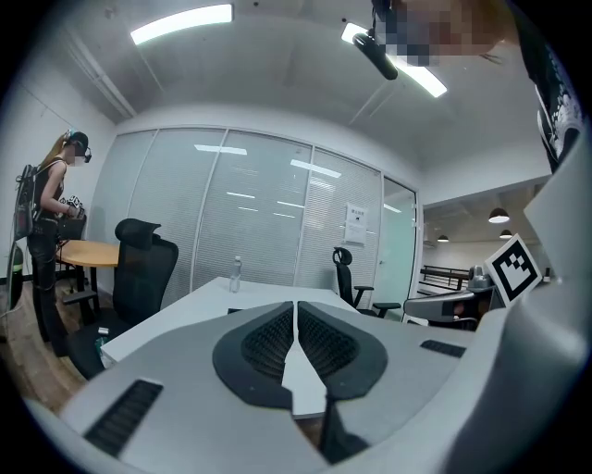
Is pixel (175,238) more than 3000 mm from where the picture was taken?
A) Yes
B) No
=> B
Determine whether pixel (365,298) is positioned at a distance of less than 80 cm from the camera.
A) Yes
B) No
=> B
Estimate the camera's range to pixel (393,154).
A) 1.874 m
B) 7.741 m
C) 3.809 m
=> A
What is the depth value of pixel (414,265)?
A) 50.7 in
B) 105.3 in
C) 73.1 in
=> C
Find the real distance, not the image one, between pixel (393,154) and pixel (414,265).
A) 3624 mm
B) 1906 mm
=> B
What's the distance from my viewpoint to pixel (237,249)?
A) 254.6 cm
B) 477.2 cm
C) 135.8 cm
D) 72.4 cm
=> C
